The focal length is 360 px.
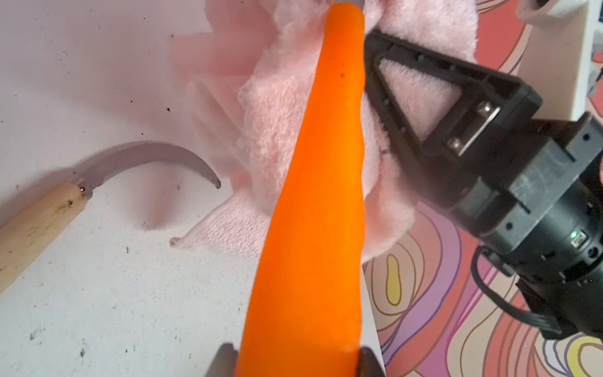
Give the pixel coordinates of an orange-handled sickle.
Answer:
[312,190]

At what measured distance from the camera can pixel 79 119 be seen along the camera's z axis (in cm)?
24.5

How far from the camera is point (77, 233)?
0.228m

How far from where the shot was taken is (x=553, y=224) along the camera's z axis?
0.181 metres

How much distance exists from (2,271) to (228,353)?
0.149 m

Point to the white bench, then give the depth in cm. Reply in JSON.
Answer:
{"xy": [49, 39], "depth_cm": 23.7}

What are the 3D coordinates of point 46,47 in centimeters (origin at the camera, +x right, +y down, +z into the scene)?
(-17.4, -9.0, 23.4)

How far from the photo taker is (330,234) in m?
0.094

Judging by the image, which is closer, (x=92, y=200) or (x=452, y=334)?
(x=92, y=200)

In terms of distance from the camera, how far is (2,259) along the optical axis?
0.169 meters

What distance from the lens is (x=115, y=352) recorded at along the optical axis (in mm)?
235

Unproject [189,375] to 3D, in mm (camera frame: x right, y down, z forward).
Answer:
(-87, 134, 287)

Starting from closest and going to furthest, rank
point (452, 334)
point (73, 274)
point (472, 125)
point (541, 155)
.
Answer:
1. point (541, 155)
2. point (472, 125)
3. point (73, 274)
4. point (452, 334)

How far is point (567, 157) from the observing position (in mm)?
151

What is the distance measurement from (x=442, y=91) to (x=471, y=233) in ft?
0.216

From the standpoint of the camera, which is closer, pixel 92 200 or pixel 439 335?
pixel 92 200

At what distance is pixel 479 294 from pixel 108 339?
0.660m

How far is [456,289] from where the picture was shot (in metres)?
0.719

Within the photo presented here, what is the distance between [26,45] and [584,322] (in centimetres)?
36.6
